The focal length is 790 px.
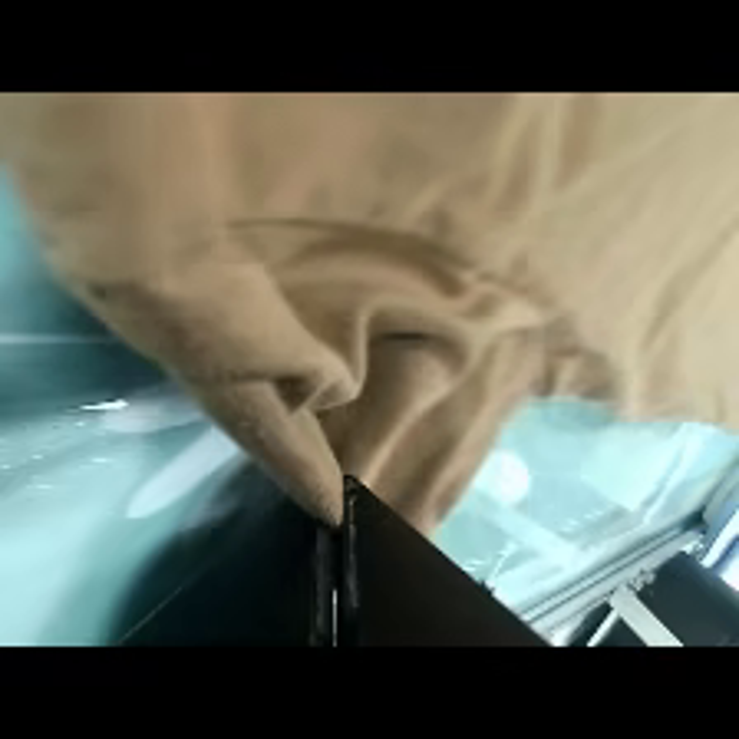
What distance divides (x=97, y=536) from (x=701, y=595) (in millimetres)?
565

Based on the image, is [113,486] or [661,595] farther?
[661,595]

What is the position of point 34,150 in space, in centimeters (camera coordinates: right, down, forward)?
(-4.4, -3.3, 11.3)

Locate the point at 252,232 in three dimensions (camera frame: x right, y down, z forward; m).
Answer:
(-0.017, -0.028, 0.148)

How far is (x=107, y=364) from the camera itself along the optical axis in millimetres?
144

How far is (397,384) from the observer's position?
20.3 cm

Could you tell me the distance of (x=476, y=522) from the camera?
327mm

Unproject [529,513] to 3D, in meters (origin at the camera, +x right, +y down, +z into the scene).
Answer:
(0.085, 0.060, 0.362)

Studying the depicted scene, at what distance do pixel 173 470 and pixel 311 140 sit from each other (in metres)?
0.077

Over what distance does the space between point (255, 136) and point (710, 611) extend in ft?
1.936

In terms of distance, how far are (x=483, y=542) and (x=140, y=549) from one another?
197 millimetres

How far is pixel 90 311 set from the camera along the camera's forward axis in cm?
13.5

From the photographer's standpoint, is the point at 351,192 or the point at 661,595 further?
the point at 661,595

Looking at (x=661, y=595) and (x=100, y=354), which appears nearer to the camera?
(x=100, y=354)

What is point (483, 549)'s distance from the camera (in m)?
0.350

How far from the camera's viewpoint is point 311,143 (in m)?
0.145

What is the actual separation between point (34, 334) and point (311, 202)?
57mm

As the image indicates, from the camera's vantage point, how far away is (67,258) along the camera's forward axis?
4.98 inches

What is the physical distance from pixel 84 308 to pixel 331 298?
2.15 inches

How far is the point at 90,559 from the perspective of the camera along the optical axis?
17.3 cm

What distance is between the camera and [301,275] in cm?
16.3
